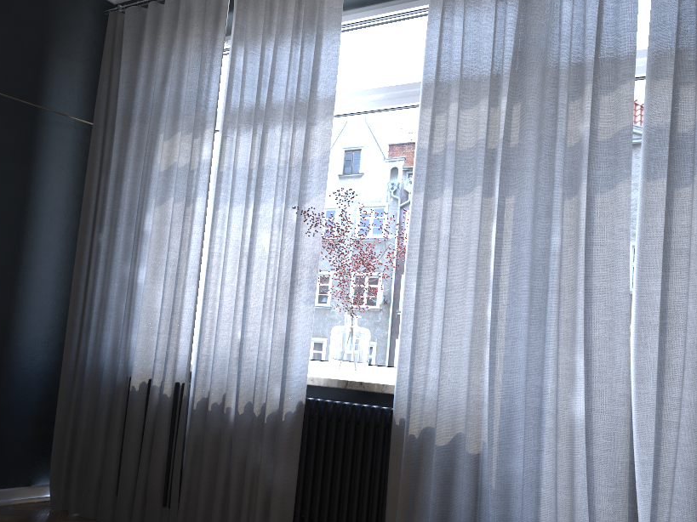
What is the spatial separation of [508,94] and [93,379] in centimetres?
255

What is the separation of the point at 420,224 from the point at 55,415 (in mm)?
2518

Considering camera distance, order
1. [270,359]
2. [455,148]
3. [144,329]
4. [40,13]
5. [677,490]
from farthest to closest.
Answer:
1. [40,13]
2. [144,329]
3. [270,359]
4. [455,148]
5. [677,490]

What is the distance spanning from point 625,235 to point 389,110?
1.47 meters

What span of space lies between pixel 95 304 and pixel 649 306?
2.78 m

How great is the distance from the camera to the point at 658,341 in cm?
247

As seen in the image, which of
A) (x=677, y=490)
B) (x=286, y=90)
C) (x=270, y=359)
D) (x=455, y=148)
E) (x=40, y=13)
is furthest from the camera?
(x=40, y=13)

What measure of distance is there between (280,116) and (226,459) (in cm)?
159

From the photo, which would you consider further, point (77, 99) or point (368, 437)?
point (77, 99)

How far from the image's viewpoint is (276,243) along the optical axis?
3379 millimetres

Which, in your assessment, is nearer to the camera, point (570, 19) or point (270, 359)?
point (570, 19)

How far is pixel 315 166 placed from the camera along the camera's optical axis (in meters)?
3.36

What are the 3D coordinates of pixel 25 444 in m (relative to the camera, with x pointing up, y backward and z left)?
(-1.01, -4.09, 1.77)

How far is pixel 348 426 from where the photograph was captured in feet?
10.3

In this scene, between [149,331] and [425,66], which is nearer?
[425,66]

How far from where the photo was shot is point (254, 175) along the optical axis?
3521 mm

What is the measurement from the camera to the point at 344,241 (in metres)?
3.34

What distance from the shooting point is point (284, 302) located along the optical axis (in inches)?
130

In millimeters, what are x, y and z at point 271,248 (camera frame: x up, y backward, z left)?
(55, -3380, 347)

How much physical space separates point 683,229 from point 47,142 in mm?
3330

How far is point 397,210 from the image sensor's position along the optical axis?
3575 mm

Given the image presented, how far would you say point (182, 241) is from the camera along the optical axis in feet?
12.2

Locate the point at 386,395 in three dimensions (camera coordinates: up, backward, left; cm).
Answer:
(-57, -320, -16)
